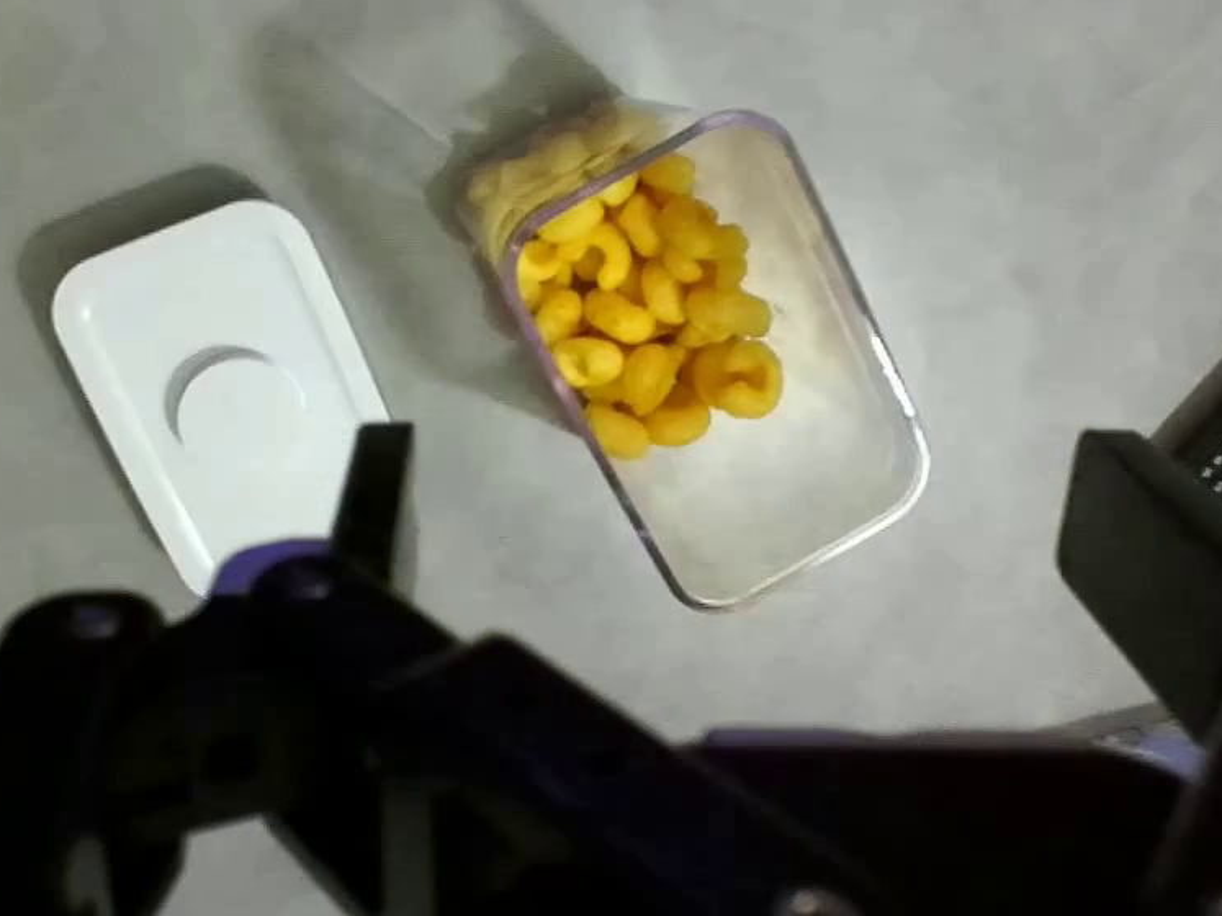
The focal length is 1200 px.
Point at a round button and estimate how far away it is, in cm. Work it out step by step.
Pixel: (238, 403)
Opposite edges: (170, 406), (305, 406)
Apparent span = 305 − 170 = 135 px
Real span ≈ 5.5 cm
Depth = focal length × real span ÷ apparent span = 1200 × 5.5 ÷ 135 = 48.9 cm
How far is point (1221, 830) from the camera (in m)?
0.076
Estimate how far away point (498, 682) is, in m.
0.093
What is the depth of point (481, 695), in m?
0.091
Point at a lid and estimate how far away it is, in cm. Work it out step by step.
Pixel: (208, 345)
Opposite edges: (110, 443), (350, 329)
Apparent span = √((350 − 110)² + (443 − 329)²) = 266 px
Real span ≈ 10.7 cm
Depth = focal length × real span ÷ apparent span = 1200 × 10.7 ÷ 266 = 48.3 cm
